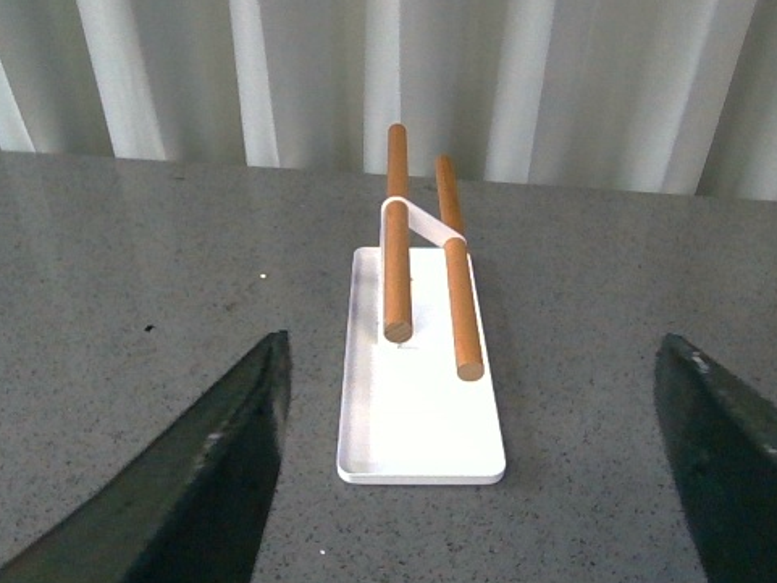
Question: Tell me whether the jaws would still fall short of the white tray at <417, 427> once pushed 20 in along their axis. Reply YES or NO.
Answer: NO.

